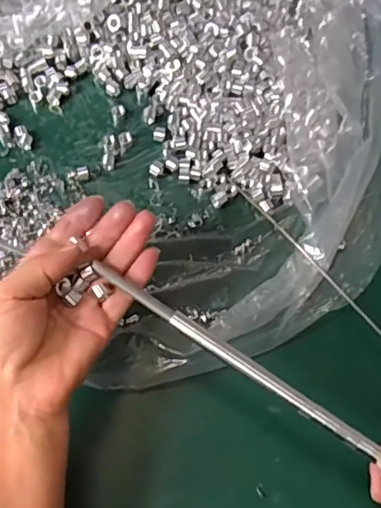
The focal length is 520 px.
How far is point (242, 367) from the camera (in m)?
0.329
